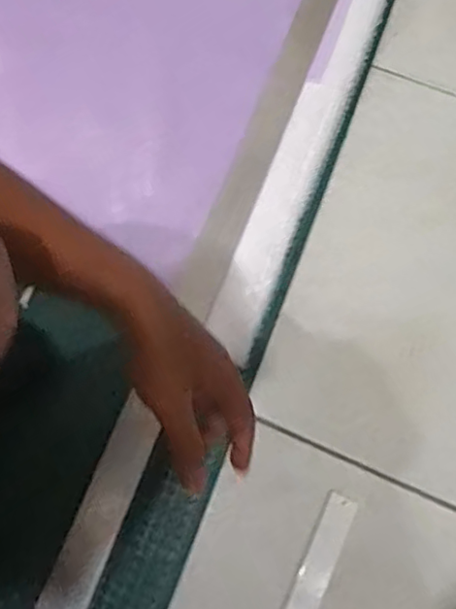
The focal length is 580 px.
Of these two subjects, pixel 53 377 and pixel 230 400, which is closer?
pixel 230 400

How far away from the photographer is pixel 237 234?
577mm

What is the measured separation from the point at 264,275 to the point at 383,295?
4.87 inches

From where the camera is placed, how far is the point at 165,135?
598mm

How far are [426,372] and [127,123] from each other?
387mm

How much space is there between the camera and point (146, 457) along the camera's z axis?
21.76 inches

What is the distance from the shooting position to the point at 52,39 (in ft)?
2.016

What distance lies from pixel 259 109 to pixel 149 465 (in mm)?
364

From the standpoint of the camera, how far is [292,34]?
0.613 meters

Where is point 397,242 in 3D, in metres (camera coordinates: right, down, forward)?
(0.171, -0.067, 0.608)

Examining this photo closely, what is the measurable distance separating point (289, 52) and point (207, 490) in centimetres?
44.6

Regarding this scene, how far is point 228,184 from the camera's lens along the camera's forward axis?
0.586 meters

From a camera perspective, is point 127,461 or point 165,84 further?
point 165,84

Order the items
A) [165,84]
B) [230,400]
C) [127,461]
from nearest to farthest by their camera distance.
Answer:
1. [230,400]
2. [127,461]
3. [165,84]

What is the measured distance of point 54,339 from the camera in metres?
0.577

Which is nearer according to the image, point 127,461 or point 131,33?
point 127,461

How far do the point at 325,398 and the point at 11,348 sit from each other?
0.994ft

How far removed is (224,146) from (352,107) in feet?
0.486

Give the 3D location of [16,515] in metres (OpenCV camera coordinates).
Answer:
(-0.184, 0.176, 0.539)

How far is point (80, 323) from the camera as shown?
58.1cm

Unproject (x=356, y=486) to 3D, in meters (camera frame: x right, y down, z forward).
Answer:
(0.111, 0.153, 0.570)

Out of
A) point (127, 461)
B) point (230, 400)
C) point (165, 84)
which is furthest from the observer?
point (165, 84)

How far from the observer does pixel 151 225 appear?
581 millimetres
